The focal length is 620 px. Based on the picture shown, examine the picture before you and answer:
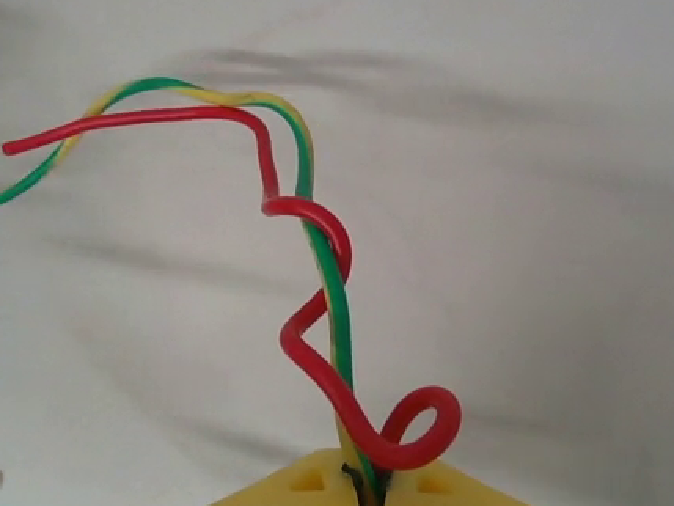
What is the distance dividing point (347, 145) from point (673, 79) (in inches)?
3.17

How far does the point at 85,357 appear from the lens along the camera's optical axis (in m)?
0.180

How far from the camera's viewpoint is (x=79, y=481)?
174 millimetres

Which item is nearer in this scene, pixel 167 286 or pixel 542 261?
pixel 542 261

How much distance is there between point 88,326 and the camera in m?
0.181

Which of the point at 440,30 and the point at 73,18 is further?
the point at 73,18

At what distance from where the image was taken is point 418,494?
0.254ft

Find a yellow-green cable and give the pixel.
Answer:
(333, 300)

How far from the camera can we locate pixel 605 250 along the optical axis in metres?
0.141

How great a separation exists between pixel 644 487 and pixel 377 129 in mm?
106

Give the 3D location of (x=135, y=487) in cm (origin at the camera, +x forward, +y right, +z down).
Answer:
(16.8, -5.5, 6.4)

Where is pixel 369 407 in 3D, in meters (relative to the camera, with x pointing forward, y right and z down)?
(0.152, 0.008, 0.038)

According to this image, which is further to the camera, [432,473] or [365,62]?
[365,62]

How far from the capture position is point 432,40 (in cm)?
16.2

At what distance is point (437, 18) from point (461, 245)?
6.1 centimetres

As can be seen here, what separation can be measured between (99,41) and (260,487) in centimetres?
16.5

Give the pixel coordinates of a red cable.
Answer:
(300,349)

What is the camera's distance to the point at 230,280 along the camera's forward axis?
169 millimetres

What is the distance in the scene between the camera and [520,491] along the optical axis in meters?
0.138
